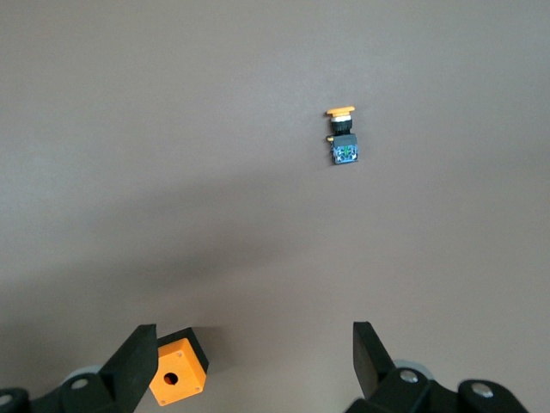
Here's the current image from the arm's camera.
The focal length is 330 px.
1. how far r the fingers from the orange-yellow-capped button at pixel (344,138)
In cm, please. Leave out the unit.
35.2
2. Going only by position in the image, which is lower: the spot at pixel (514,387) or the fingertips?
the spot at pixel (514,387)
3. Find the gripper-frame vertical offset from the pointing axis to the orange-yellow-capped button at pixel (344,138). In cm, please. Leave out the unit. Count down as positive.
-12.1
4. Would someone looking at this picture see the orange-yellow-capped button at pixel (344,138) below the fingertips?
no
